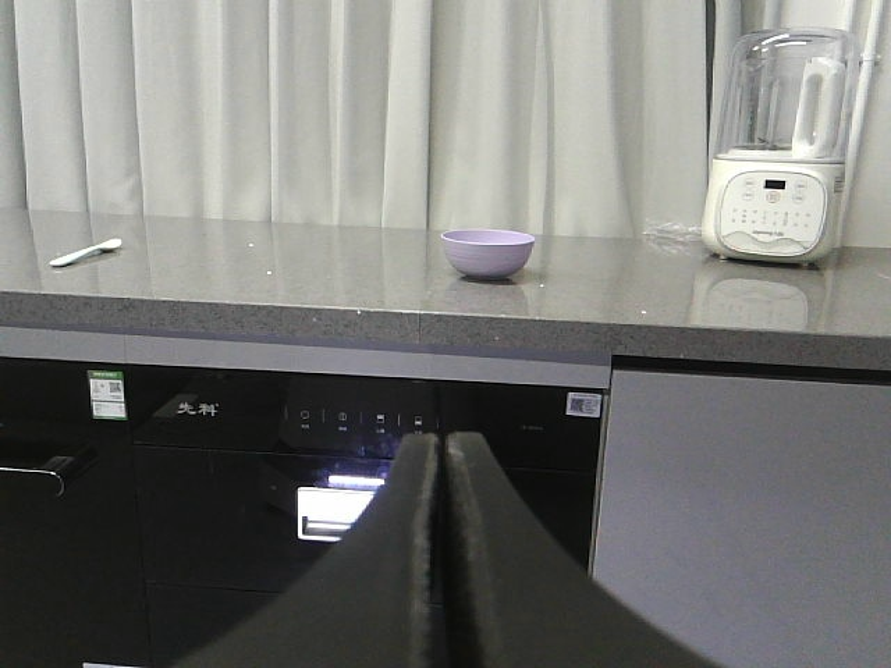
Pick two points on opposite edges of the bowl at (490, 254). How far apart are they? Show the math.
True size ≈ 11.4 cm
Opposite edges: (446, 254), (529, 254)
Size in pixels = 529 - 446 = 83 px
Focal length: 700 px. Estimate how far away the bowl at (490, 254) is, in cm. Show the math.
Distance from the camera = focal length * true size / size in pixels = 700 * 11.4 / 83 = 96.1 cm
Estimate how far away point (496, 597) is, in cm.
7.2
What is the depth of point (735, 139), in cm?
119.6
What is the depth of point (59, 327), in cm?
84.9
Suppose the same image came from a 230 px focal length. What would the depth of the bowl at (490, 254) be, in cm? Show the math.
Distance from the camera = focal length * true size / size in pixels = 230 * 11.4 / 83 = 31.6 cm
